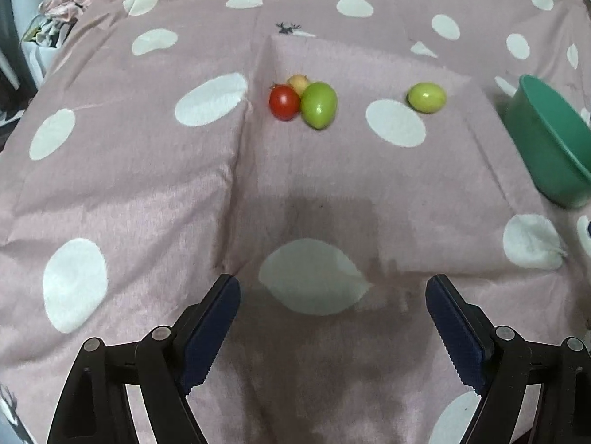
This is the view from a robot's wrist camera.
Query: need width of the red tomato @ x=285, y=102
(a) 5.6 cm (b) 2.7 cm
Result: b
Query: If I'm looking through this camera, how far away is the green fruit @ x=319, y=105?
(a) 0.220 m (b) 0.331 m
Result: a
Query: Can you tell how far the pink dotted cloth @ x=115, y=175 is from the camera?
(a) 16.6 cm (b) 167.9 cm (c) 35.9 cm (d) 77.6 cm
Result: a
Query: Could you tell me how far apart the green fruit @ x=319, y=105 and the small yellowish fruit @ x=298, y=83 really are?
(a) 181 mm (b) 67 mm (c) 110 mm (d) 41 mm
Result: d
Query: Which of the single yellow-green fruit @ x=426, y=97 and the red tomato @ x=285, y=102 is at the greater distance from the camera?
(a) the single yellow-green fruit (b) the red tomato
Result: a
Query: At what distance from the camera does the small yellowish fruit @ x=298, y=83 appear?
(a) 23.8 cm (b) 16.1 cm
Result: a
